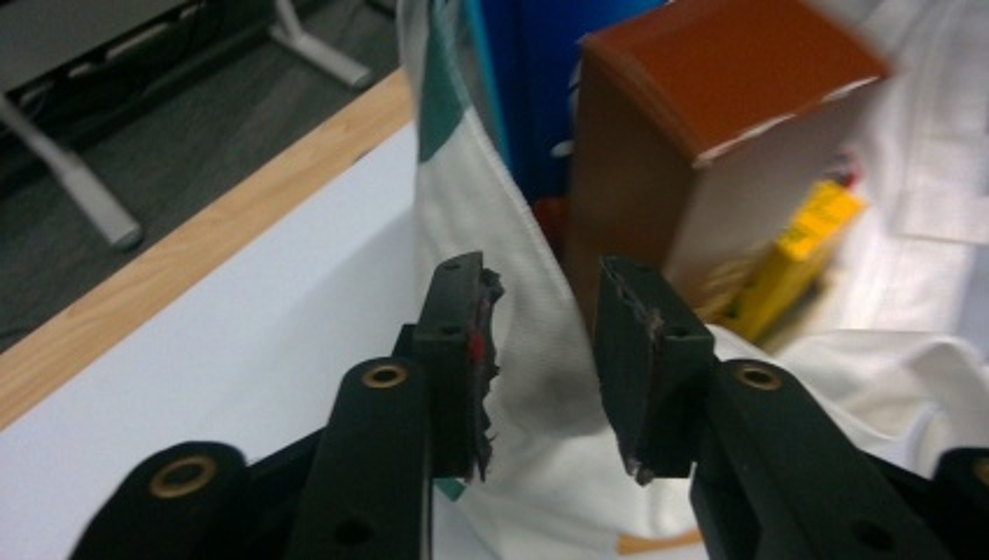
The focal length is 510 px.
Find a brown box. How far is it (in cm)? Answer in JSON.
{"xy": [726, 82], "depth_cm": 12.1}
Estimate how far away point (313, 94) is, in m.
1.475
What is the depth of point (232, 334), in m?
0.311
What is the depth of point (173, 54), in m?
1.671
